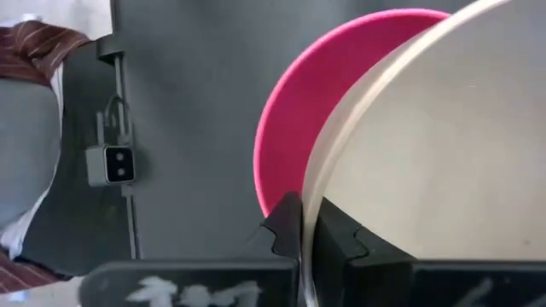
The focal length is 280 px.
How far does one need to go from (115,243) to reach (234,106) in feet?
1.566

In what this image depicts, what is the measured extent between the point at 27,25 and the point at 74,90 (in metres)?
0.177

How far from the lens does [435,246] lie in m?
0.142

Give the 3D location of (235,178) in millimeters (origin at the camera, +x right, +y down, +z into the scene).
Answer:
(-46, 30, 324)

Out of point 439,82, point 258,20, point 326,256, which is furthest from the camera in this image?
point 258,20

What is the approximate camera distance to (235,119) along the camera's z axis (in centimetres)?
32.5

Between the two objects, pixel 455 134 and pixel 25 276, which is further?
pixel 25 276

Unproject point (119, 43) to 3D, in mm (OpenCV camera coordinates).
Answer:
(-198, -142, 350)

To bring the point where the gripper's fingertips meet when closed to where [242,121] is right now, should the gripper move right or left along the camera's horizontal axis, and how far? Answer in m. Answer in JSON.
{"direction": "left", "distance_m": 0.048}

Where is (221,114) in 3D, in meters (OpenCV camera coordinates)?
(-0.063, -0.046, 0.329)

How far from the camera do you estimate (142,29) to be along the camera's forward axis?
0.348 meters

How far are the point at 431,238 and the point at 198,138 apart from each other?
0.871 feet

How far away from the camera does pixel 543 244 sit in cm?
13.4

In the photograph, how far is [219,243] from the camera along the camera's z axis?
32.5 cm

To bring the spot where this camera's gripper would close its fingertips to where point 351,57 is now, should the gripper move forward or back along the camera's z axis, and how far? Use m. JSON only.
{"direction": "forward", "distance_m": 0.042}

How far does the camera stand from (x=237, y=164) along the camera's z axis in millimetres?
324

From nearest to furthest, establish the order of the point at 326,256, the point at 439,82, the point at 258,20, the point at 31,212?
the point at 326,256
the point at 439,82
the point at 258,20
the point at 31,212

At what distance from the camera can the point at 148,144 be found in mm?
344

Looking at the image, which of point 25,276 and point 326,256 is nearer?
point 326,256

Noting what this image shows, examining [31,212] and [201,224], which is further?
[31,212]

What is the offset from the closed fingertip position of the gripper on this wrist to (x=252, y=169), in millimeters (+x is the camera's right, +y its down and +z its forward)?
(-36, 0, 211)

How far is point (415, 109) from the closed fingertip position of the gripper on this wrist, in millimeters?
64

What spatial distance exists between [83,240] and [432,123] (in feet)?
2.374

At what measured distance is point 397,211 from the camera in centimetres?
13.9

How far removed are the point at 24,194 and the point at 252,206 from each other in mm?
560

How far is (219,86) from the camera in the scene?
0.330 metres

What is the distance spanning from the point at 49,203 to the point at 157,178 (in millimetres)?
456
